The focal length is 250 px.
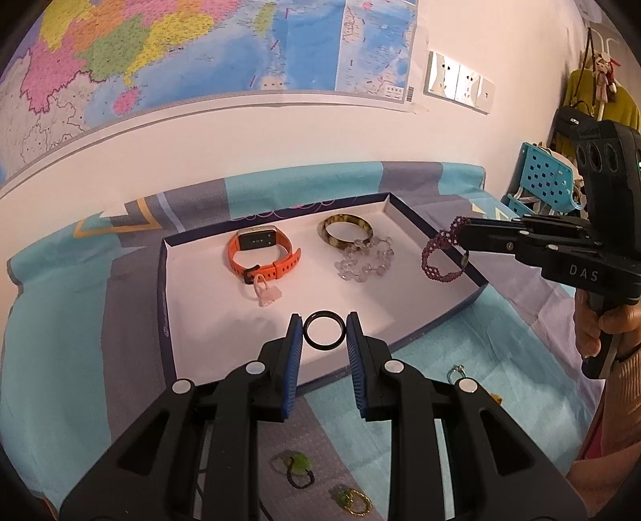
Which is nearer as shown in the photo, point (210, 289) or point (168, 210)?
point (210, 289)

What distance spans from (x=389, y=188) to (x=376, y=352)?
0.382 m

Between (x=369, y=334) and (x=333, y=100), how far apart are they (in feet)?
0.999

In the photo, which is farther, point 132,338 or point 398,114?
point 398,114

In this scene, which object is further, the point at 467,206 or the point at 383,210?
the point at 467,206

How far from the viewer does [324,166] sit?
0.352 metres

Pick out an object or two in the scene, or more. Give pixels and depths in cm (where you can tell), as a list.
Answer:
- tortoiseshell bangle (347,233)
- clear bead bracelet (365,263)
- map (160,52)
- purple beaded bracelet (439,261)
- white-lined box (163,281): 19.0 cm
- orange watch (261,253): 25.8 cm

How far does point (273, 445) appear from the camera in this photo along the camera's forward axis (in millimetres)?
128

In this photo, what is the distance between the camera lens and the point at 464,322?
0.708ft

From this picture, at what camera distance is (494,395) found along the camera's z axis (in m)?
0.149

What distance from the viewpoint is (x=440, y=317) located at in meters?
0.185

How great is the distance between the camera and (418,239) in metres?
0.300

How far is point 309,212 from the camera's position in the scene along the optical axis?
0.291 meters

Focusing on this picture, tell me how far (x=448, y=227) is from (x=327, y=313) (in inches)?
11.36

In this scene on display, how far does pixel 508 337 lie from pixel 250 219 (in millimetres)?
315

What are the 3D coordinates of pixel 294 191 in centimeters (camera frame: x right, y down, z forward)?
(-4.0, -9.5, 34.0)

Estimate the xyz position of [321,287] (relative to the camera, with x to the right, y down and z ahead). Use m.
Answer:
(-0.001, 0.028, 0.233)

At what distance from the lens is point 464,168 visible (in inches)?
19.26
